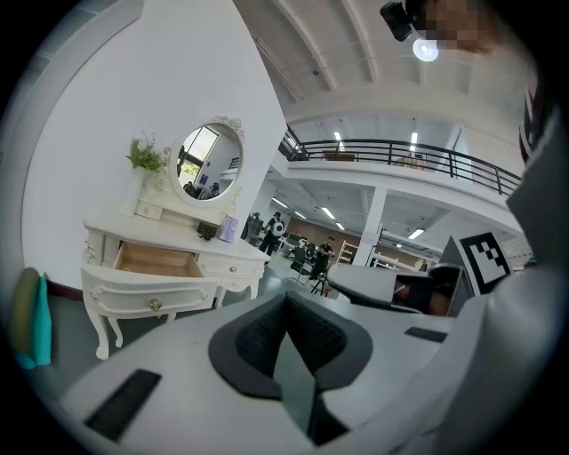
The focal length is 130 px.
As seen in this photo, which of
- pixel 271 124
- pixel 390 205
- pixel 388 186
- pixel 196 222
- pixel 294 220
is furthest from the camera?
pixel 294 220

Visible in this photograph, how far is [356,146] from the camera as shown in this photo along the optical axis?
112.16 inches

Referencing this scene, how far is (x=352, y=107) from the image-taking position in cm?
294.3

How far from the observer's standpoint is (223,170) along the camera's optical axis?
91.8cm

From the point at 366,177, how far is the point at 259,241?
3.96m

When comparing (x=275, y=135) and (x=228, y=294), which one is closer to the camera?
(x=275, y=135)

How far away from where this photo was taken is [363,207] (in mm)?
3501

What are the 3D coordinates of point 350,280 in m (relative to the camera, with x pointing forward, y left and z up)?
(0.110, -0.062, -0.051)

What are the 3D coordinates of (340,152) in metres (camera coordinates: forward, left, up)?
(2.986, -1.462, 1.827)

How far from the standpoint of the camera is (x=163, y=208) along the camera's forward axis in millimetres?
584

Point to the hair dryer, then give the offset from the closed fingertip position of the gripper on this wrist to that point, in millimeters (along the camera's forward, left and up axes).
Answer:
[206, 232], offset (571, 428, 11)

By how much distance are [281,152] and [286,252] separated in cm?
422.2

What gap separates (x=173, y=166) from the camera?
2.085 feet

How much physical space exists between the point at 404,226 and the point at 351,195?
75.86 inches

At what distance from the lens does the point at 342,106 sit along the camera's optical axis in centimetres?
311.4

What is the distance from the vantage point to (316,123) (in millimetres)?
4266

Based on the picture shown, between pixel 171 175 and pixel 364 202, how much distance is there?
3771 millimetres

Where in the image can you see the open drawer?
(156, 260)

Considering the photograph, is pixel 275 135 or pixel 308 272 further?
pixel 308 272
